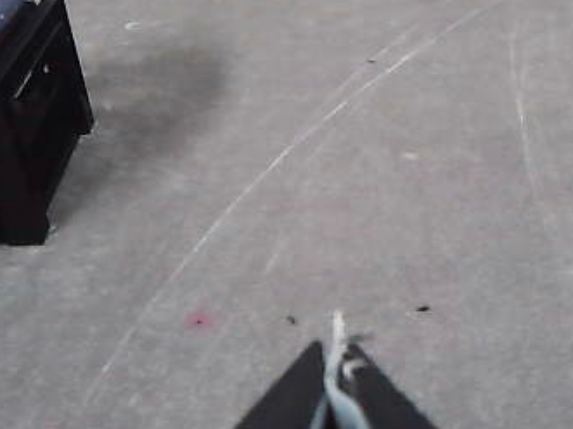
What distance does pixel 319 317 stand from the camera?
12.19 inches

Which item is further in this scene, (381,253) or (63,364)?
(381,253)

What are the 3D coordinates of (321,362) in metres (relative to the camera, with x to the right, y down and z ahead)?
(0.005, 0.023, 0.119)

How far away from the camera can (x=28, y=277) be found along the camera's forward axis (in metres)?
0.344

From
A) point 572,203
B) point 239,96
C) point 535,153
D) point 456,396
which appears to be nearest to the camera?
point 456,396

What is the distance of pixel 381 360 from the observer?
0.946 ft

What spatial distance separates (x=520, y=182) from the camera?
37.8 cm

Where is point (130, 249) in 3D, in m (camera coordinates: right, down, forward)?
(-0.070, 0.016, 0.356)

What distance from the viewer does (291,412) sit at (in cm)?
10.1

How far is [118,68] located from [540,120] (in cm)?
27.3

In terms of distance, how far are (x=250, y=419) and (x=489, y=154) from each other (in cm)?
32.7

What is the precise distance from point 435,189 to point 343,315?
10.0 cm

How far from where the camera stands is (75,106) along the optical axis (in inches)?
17.38

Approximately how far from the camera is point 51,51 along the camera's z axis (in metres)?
0.395

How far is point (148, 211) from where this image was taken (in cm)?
38.1

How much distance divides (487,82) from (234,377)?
27.3 cm

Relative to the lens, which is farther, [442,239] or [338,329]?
[442,239]

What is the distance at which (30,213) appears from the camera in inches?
14.08

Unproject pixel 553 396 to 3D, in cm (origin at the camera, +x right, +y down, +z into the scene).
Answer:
(9.3, 6.4, 26.8)

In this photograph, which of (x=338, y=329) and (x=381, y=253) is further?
(x=381, y=253)

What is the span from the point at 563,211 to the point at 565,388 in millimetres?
111

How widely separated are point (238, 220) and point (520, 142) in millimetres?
159

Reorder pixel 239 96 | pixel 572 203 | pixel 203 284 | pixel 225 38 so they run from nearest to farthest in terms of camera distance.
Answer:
pixel 203 284, pixel 572 203, pixel 239 96, pixel 225 38
